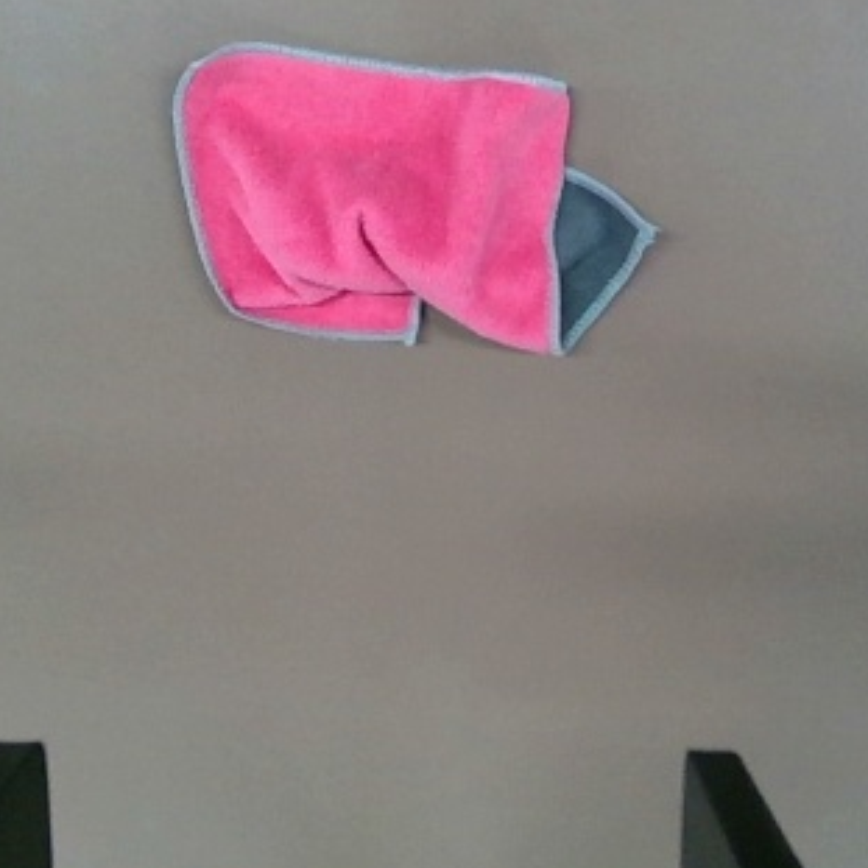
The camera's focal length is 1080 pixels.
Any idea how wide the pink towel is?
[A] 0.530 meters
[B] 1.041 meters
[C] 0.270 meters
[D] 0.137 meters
D
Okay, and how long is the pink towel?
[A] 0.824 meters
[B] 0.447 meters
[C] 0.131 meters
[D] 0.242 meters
D
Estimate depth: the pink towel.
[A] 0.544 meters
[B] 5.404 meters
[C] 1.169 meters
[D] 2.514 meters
A
